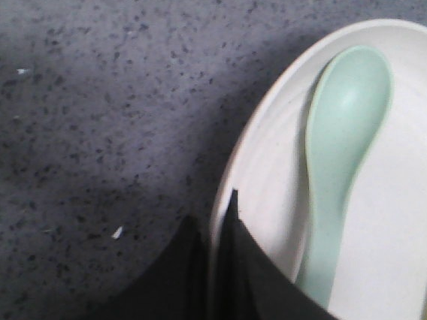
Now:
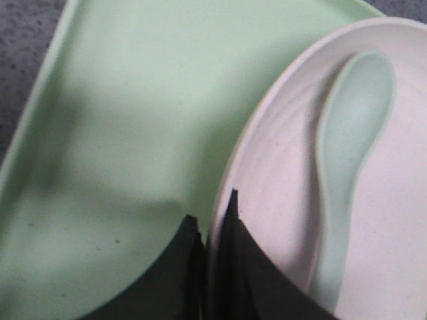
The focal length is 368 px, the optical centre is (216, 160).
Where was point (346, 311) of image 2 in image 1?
out of view
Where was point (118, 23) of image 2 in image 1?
out of view
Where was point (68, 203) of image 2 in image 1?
out of view
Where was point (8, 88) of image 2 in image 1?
out of view
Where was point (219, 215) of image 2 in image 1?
moved
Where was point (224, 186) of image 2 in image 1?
moved
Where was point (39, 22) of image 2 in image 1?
out of view
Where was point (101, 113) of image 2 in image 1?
out of view
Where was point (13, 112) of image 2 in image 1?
out of view
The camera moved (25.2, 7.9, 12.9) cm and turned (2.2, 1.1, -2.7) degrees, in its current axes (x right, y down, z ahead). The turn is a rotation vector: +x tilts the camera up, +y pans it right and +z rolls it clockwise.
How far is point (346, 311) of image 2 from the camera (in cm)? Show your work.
Match in image 1: out of view, so can't triangulate
Estimated depth ≈ 17.9 cm
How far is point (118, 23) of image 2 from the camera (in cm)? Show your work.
Match in image 1: out of view, so can't triangulate
Estimated depth ≈ 14.6 cm
